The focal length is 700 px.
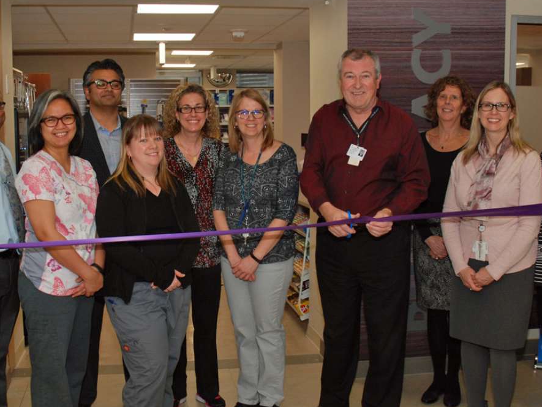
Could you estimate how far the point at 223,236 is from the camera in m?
3.55

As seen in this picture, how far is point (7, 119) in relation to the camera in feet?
15.2

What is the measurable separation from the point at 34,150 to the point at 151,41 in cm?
673

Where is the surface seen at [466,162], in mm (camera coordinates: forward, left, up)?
(3486, -955, 198)

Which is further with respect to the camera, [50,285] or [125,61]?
[125,61]

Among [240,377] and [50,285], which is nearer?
[50,285]

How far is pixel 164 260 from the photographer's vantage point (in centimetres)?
302

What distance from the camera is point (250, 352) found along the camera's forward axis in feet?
12.0

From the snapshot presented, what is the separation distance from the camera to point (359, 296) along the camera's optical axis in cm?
361

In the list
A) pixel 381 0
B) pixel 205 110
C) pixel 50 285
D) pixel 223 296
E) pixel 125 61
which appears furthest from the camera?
pixel 125 61

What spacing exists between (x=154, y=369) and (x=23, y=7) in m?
4.61

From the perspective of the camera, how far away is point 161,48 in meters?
9.52

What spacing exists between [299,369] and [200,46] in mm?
6204

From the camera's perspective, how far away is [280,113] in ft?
32.0

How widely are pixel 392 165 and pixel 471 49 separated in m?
1.71

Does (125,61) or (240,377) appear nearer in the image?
(240,377)

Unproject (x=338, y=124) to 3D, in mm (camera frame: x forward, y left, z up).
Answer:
(3521, -334, 392)

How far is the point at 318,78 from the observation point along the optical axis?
5.13m

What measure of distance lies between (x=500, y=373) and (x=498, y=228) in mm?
693

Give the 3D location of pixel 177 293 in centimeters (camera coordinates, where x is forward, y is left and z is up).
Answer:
(313, 42, -41)

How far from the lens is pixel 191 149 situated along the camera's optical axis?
362cm

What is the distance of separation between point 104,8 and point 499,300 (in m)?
4.82

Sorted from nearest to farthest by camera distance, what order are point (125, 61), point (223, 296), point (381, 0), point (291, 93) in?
point (381, 0), point (223, 296), point (291, 93), point (125, 61)
